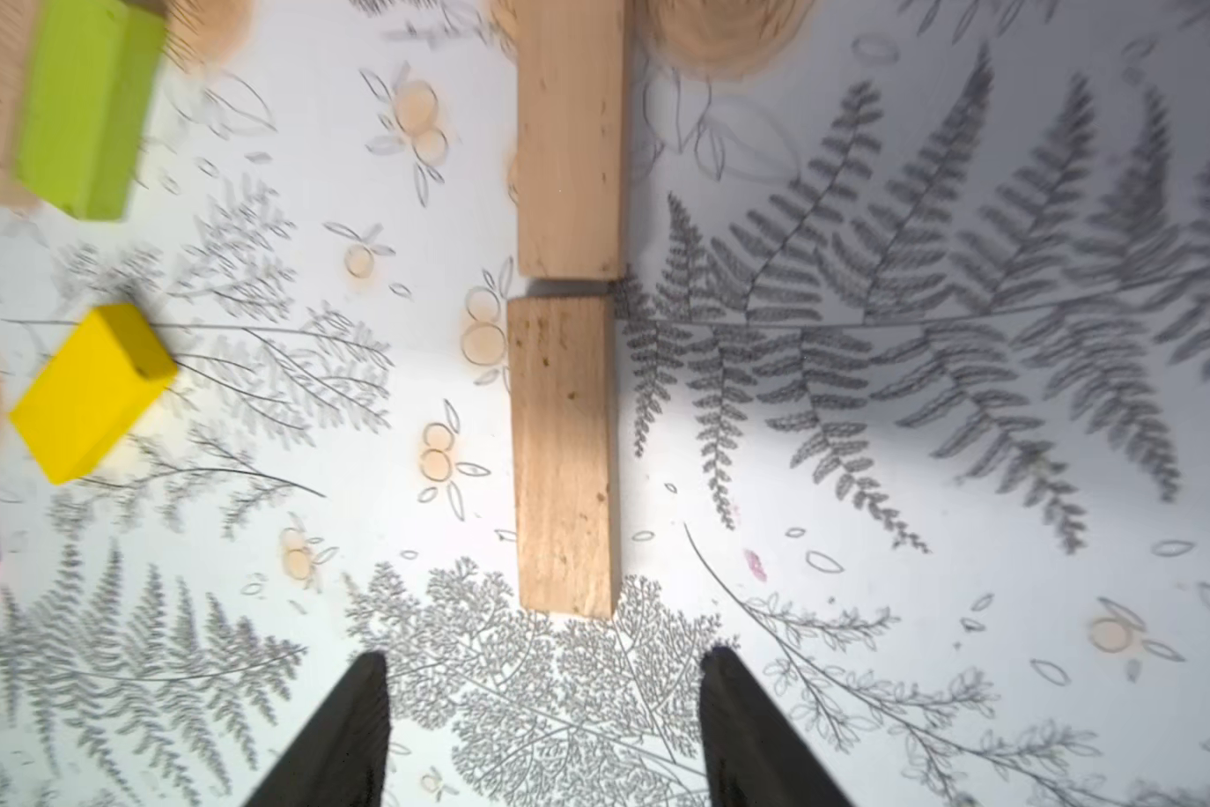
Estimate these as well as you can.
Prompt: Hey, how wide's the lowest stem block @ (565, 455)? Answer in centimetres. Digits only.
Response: 2.5

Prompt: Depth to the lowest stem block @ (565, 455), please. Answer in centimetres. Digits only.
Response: 14.5

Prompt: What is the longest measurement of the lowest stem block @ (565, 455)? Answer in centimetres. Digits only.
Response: 7.5

